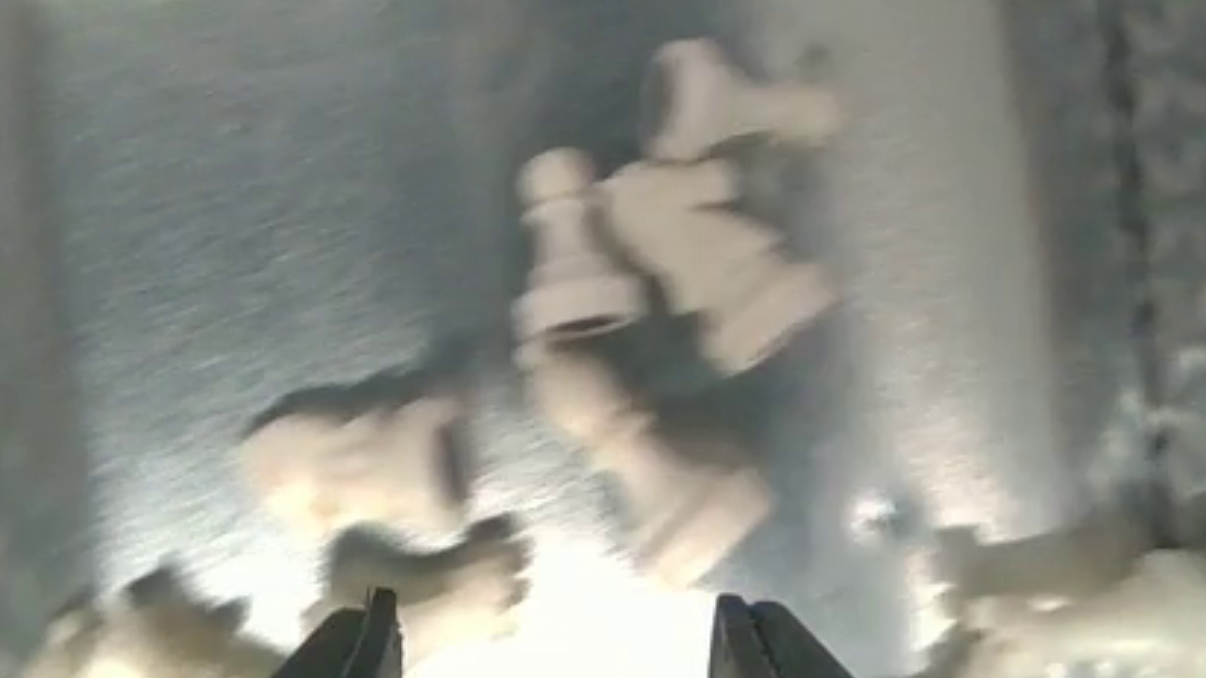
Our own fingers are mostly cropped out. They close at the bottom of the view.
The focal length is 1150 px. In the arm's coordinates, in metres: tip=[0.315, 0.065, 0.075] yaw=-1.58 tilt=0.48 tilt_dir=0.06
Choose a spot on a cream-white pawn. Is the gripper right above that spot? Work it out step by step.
Cream-white pawn: at (720, 262)
Where the gripper would land: (570, 520)
Error right in the image ≈ 0.020 m
Error up in the image ≈ 0.035 m
Image right, in the arm's axes = (cos(yaw), sin(yaw)) = (cos(-1.58), sin(-1.58)) = (-0.009, -1.000)
Image up, in the arm's axes = (-sin(yaw), cos(yaw)) = (1.000, -0.009)
Move = error right * image right + error up * image up = 0.020 * (-0.009, -1.000) + 0.035 * (1.000, -0.009) = (0.035, -0.020) m
Goal = tip + move = (0.315, 0.065) + (0.035, -0.020) = (0.350, 0.045) m
Distance to move = sqrt(0.035^2 + (-0.020)^2) = 0.040 m
Lined up (within 0.02 m)? 0.040 >= 0.02, so no
